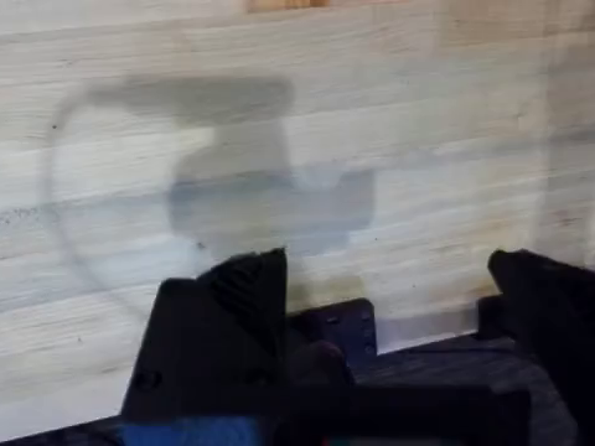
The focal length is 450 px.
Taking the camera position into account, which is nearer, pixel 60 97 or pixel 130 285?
pixel 60 97

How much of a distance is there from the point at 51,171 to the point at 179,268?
140 mm

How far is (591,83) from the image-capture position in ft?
1.600

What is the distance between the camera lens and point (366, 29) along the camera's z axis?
1.382 ft

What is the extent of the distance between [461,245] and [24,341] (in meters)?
0.449

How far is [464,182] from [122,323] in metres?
0.375

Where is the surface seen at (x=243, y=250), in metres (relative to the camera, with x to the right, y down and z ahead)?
(-0.053, 0.027, 0.441)

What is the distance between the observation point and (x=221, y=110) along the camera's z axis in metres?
0.409

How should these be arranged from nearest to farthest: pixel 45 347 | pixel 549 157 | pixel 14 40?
pixel 14 40 < pixel 45 347 < pixel 549 157

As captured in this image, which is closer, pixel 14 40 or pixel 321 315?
pixel 14 40

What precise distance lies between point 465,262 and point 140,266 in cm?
34.2

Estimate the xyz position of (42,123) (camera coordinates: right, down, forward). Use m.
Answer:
(-0.216, -0.084, 0.378)

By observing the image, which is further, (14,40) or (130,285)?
(130,285)

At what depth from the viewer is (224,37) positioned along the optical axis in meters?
0.396

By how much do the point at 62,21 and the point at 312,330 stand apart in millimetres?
356

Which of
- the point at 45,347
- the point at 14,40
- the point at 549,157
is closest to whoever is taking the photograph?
the point at 14,40

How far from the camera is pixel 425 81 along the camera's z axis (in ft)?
1.462

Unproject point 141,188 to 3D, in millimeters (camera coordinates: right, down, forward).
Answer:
(-142, -31, 408)

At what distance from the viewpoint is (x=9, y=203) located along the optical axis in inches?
15.17

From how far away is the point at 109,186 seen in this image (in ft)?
1.316

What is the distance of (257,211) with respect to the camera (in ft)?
1.432

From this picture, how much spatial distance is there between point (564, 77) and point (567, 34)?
4.2 cm

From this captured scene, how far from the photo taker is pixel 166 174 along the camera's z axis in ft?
1.345
